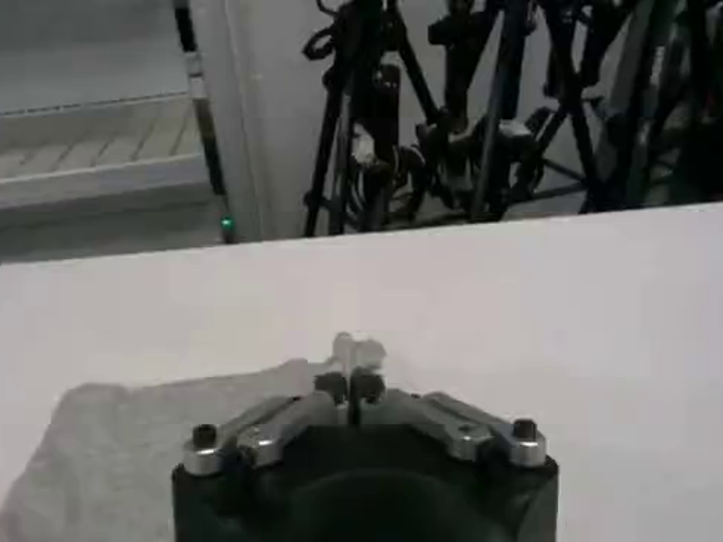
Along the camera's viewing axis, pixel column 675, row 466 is 0.181 m out.
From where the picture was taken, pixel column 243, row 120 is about 1.084 m away.
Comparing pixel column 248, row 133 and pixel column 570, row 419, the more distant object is pixel column 248, row 133.
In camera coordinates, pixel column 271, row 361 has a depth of 0.235 m.
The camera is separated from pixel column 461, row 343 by 0.241 m.
